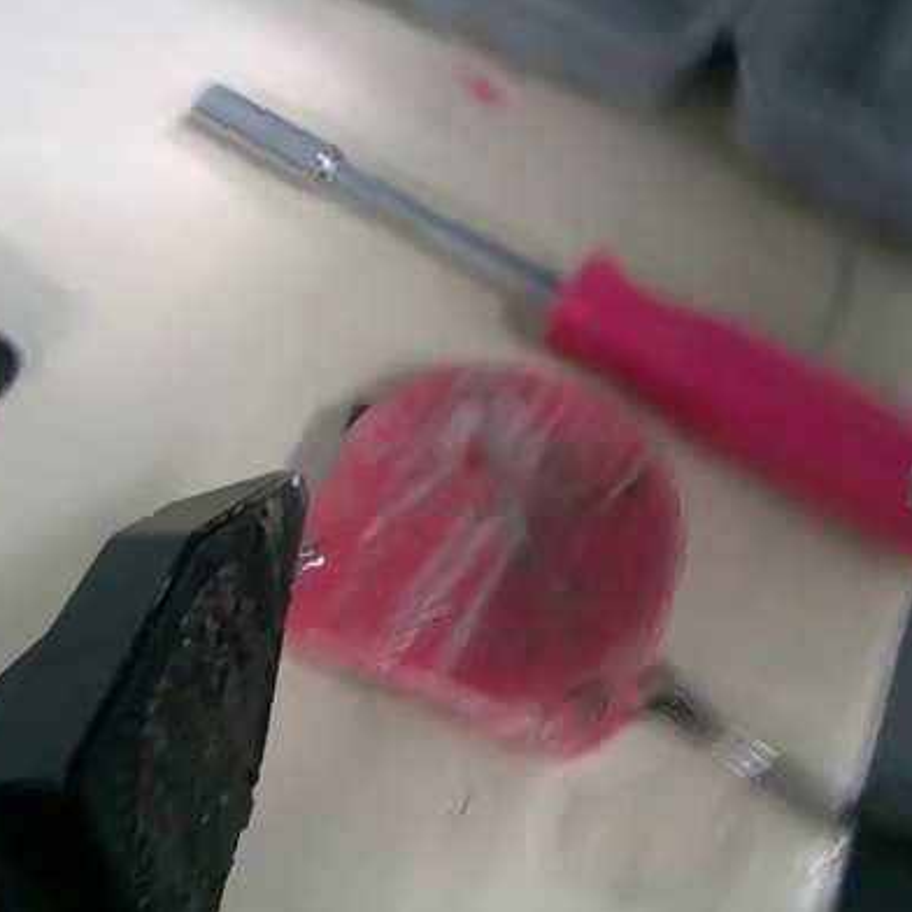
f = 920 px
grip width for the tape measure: 6 centimetres
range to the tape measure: 14 centimetres
